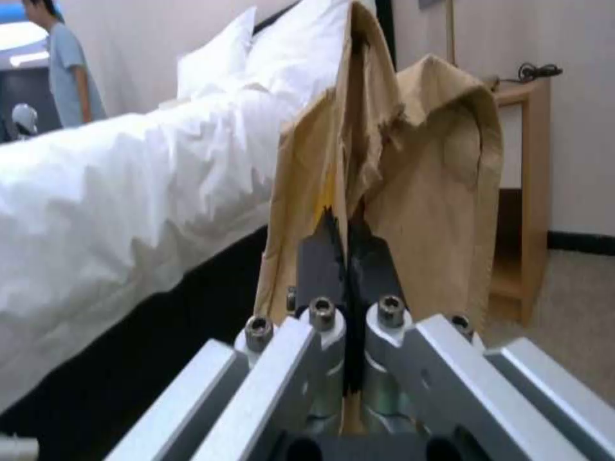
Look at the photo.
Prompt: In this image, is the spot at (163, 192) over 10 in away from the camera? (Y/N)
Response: Y

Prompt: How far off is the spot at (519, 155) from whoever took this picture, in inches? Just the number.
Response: 28.2

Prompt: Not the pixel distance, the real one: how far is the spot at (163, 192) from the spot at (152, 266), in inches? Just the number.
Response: 3.7

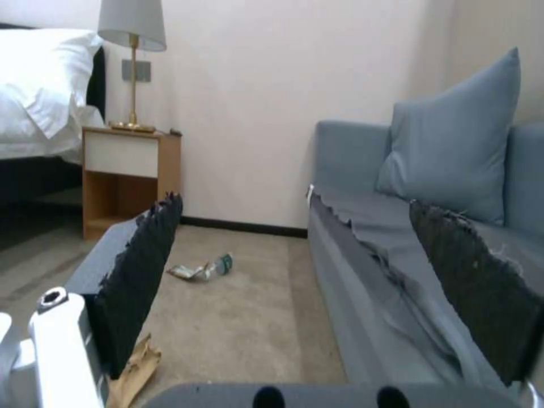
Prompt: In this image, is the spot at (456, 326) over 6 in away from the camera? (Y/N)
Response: Y

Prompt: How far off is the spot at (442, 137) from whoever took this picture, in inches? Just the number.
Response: 46.7

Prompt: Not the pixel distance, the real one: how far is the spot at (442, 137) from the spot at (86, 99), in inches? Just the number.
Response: 74.8

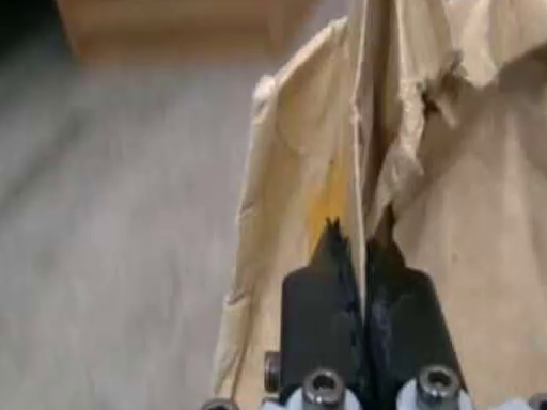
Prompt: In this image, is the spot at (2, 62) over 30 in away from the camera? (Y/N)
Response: Y

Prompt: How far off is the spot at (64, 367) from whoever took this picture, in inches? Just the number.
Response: 19.8

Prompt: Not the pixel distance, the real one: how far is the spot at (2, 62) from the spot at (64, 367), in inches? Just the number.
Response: 31.9

